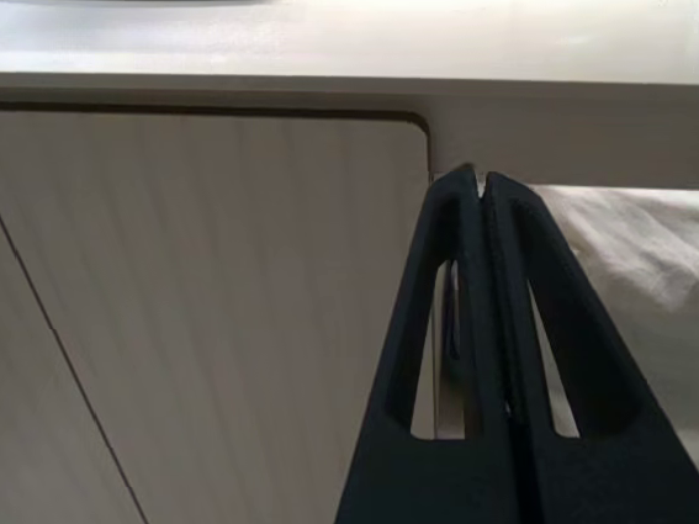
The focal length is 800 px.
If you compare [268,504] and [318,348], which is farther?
[268,504]

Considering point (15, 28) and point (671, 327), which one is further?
point (671, 327)

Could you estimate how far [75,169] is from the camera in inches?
28.52

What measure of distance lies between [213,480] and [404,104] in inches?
24.54

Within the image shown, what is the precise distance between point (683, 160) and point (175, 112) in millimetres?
417

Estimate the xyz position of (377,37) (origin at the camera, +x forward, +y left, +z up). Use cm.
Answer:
(66.8, -2.4, 19.0)

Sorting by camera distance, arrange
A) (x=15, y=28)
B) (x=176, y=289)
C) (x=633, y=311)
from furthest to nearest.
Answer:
(x=633, y=311) > (x=176, y=289) > (x=15, y=28)

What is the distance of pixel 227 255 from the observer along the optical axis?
767 millimetres

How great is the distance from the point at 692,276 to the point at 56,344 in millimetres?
716

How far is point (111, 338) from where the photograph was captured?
2.896 ft

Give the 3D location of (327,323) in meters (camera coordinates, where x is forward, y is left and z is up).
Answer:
(0.810, 0.021, -0.061)

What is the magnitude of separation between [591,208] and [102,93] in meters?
0.552

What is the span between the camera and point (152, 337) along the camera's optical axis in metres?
0.871

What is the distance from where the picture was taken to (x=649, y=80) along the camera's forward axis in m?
0.587

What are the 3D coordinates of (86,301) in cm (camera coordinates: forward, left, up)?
(84.6, 26.9, -3.9)

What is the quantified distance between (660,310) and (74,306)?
64.3 cm

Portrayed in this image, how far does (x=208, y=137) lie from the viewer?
67.5 centimetres

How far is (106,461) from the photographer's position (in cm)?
106.3

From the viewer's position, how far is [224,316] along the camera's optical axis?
827 millimetres

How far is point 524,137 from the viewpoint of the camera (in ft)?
2.087

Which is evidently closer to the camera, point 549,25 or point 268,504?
point 549,25

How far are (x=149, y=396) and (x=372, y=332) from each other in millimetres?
308

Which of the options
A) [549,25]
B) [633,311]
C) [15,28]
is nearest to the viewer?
[549,25]
